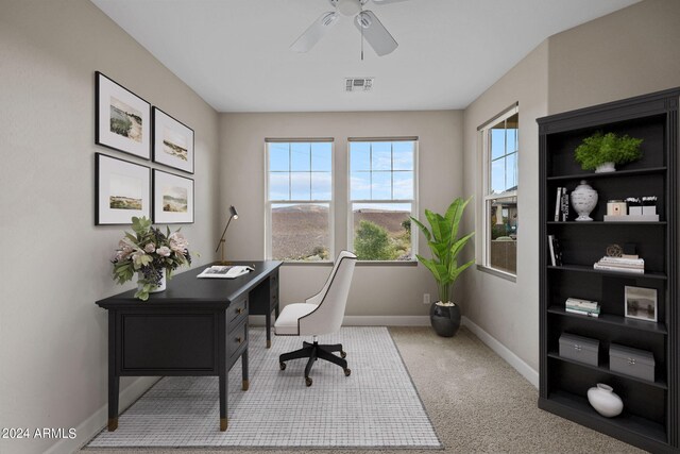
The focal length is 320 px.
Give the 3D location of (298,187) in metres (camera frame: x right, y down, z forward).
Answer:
(-0.54, -0.51, 4.05)

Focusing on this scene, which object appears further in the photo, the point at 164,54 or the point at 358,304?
the point at 358,304

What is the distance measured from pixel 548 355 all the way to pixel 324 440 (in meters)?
1.63

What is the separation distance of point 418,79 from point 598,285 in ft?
7.49

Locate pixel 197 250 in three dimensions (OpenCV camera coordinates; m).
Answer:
(-1.55, 0.25, 3.41)

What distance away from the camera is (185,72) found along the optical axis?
2.92 metres

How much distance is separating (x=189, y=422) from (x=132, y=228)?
134cm

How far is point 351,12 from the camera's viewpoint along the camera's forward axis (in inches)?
66.2

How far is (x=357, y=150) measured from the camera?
4.03 meters

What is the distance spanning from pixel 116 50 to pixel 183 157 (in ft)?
3.37

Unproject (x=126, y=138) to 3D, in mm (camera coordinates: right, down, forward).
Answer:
(-1520, -629, 2248)

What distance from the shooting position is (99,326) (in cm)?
201

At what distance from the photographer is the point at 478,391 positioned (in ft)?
8.05

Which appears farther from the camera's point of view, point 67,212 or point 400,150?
point 400,150

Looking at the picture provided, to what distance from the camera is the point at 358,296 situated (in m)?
3.98

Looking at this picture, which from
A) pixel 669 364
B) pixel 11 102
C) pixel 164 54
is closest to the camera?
pixel 11 102

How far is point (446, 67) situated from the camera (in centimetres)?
284

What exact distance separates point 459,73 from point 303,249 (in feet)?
8.52

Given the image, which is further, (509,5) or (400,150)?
(400,150)

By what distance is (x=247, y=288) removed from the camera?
2.17 m

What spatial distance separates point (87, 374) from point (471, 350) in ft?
10.5

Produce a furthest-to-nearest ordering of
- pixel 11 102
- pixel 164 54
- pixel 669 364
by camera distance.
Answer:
pixel 164 54 → pixel 669 364 → pixel 11 102

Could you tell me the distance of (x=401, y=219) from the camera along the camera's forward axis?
13.3ft
